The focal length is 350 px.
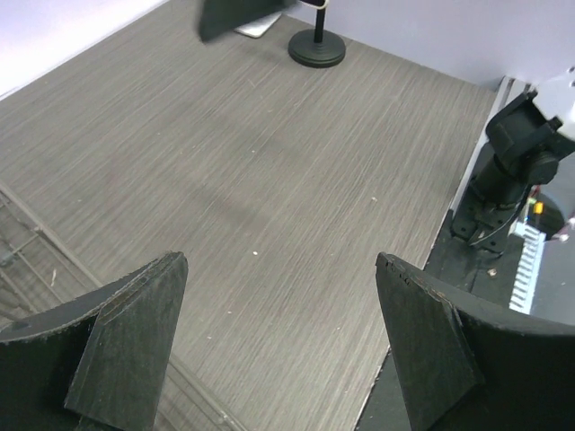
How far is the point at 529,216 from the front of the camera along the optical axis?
0.497 meters

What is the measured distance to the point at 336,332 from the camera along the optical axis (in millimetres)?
392

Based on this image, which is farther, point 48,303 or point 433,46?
point 433,46

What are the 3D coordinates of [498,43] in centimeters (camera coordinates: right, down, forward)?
(38.2, -31.7, 63.5)

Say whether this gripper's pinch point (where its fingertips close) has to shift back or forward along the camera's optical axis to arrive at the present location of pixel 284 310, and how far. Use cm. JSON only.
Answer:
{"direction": "forward", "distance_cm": 25.5}

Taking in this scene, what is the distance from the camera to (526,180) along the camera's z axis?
1.338 feet

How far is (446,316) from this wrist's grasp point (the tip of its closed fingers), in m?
0.076

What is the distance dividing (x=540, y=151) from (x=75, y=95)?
0.681m

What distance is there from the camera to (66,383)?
0.223ft

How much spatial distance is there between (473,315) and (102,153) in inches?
21.90

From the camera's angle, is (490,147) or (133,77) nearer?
(490,147)

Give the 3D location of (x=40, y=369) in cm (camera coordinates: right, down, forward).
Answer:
(-4.3, 2.7, 6.1)

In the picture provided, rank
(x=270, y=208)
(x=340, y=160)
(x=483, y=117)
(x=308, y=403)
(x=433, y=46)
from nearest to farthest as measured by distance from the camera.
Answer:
(x=308, y=403), (x=270, y=208), (x=340, y=160), (x=483, y=117), (x=433, y=46)

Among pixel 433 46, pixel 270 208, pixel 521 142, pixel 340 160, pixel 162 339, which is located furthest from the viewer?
pixel 433 46

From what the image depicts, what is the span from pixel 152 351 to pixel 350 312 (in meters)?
0.323

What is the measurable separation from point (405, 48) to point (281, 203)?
1.525 ft

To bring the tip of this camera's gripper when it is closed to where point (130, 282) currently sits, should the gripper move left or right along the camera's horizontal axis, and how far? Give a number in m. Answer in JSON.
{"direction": "left", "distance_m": 0.044}

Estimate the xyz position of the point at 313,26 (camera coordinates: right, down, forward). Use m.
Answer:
(0.052, -0.404, 0.741)

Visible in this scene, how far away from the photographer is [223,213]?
472 mm

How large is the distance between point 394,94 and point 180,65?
39.4 centimetres

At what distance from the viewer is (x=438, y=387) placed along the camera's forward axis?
91 mm

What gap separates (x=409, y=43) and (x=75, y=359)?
78.6cm

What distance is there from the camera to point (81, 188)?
48.4 centimetres

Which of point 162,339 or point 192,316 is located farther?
point 192,316

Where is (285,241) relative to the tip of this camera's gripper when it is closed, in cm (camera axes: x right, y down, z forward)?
(-0.1, 1.3, 30.4)

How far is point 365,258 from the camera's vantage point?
44.5 centimetres

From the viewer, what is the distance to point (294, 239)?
456mm
